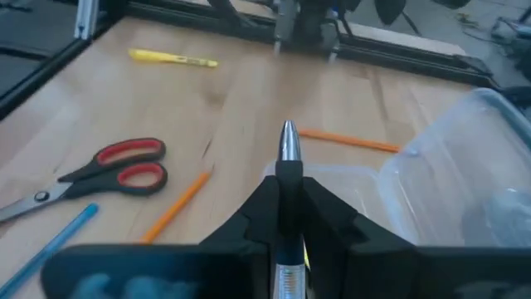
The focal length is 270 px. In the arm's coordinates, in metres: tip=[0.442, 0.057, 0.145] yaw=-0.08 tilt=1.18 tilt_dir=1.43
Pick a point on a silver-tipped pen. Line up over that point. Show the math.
Silver-tipped pen: pixel (289, 145)
Spot straight below the gripper: (291, 196)
Offset right in the picture: about -0.003 m
Offset up in the picture: about 0.014 m
Picture right, in the arm's axes = (cos(yaw), sin(yaw)) = (cos(-0.08), sin(-0.08)) = (0.997, -0.080)
Picture up, in the arm's axes = (-sin(yaw), cos(yaw)) = (0.080, 0.997)
Move = offset right * picture right + offset up * picture up = -0.003 * (0.997, -0.080) + 0.014 * (0.080, 0.997) = (-0.002, 0.014) m
Target = tip + move = (0.442, 0.057) + (-0.002, 0.014) = (0.440, 0.071) m
Length of the move = sqrt((-0.002)^2 + 0.014^2) = 0.014 m
Lined up to begin with (within 0.02 m)? 0.014 < 0.02, so yes
